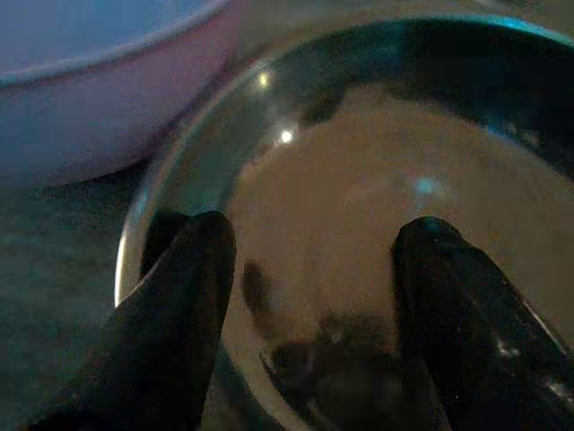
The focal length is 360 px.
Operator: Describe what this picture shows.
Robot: Two dark gripper fingers reach over a shiny round metal dish, with part of a pale purple bowl beside it on a dark surface.
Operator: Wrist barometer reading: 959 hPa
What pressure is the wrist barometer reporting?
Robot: 959 hPa
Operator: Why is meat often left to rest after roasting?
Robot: Resting lets the juices settle back through the meat so that less runs out when it is carved.
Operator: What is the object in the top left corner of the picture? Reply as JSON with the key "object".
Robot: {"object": "bowl"}
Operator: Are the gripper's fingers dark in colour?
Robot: Yes, the gripper's fingers are dark.
Operator: Where along the depth axis is the steel bowl seen at (x=359, y=197), counting from the camera?
Robot: About 4.6 inches
